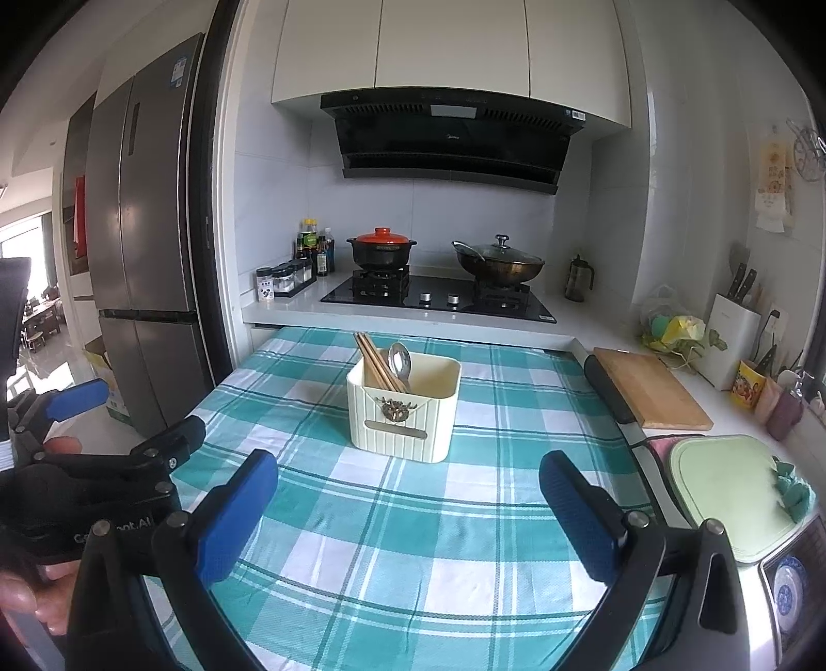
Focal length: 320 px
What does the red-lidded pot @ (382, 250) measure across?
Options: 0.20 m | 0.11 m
0.20 m

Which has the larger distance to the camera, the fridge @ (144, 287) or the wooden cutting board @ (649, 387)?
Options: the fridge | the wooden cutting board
the fridge

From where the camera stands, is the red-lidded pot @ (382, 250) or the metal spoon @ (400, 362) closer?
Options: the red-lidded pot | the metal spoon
the metal spoon

